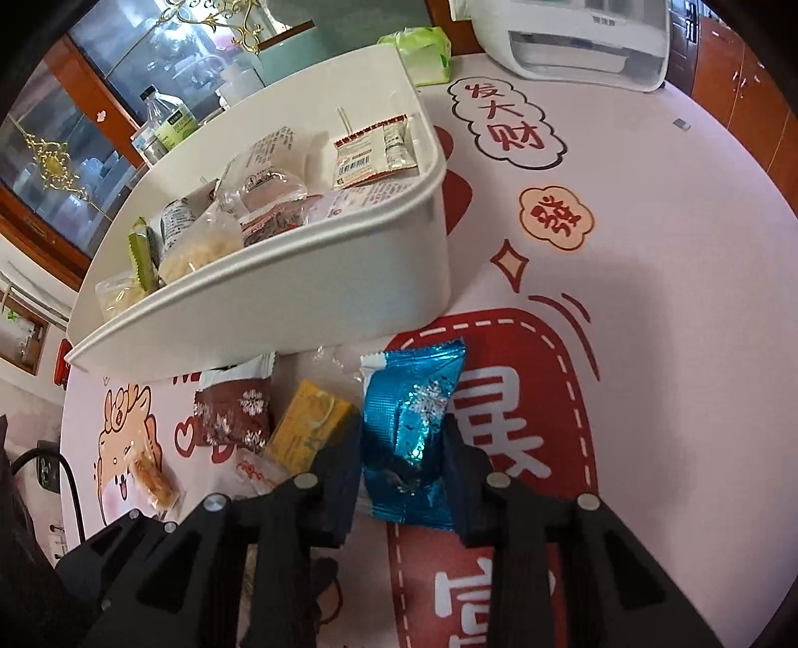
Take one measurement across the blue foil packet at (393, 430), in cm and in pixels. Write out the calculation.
True size ≈ 3.1 cm
Edge pixels: (362, 428), (442, 434)
Apparent size = √((442 - 362)² + (434 - 428)²) = 80 px
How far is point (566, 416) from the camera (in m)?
0.12
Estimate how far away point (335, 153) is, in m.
0.24
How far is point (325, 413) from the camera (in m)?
0.13
